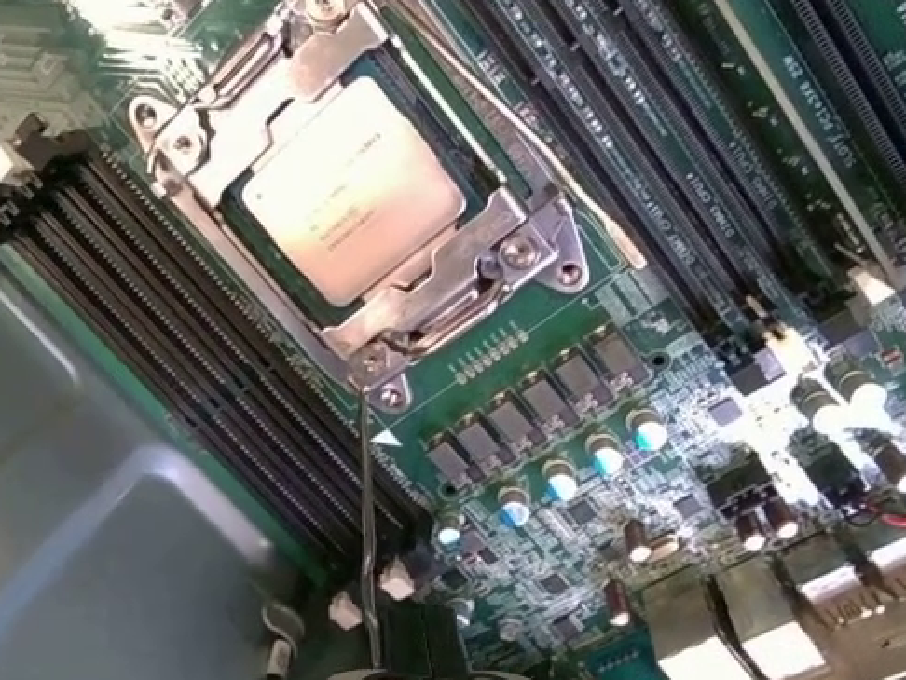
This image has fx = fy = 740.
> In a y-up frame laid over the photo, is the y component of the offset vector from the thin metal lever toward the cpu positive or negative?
positive
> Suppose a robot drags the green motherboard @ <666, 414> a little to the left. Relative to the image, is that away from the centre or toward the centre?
toward the centre
